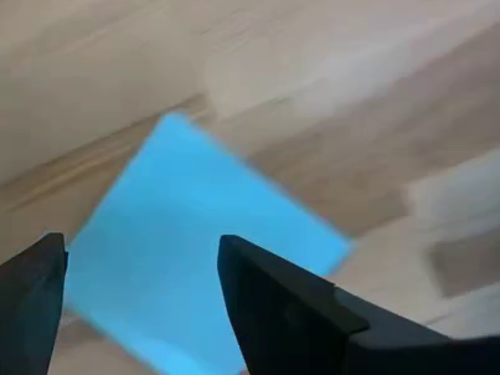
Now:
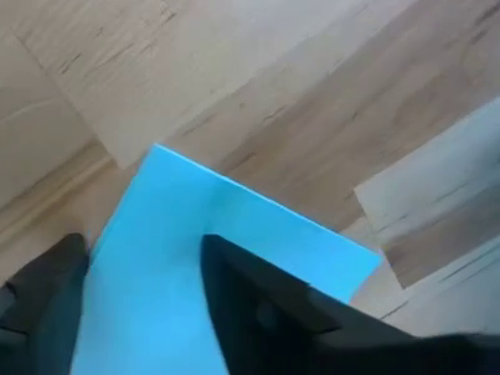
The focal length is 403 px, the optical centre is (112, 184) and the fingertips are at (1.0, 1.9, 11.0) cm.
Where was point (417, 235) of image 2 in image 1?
[462, 244]
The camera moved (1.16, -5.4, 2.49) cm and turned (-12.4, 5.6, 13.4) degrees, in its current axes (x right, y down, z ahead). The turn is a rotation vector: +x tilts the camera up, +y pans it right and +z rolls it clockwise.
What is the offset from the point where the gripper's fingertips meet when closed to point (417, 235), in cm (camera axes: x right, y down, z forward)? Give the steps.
Same point in image 1: (462, 244)
Lens distortion: small
Without the rotation = (462, 244) rotated by (12.4, -5.6, -13.4) degrees = (396, 83)
Parallax in y = 83 - 235 = -152 px
Pixels from centre = 83 - 184 = -101 px
Depth = (focal length * move down - pixels from centre * move ahead) / parallax = (403 * (-5.4) - (-101) * 2.49) / (-152) = (-2176.2 - (-251.49)) / (-152) = -1924.71 / (-152) = 12.7 cm
Right of the camera = (x - centre x) * depth / focal length = (417 - 112) * 12.7 / 403 = 9.6 cm
Down from the camera = (y - centre y) * depth / focal length = (235 - 184) * 12.7 / 403 = 1.6 cm
From the fingertips = (right, down, depth) - fingertips = (9.6, 1.6, 12.7) - (1.0, 1.9, 11.0) = (8.6, -0.3, 1.7) cm
Between the fingers? no
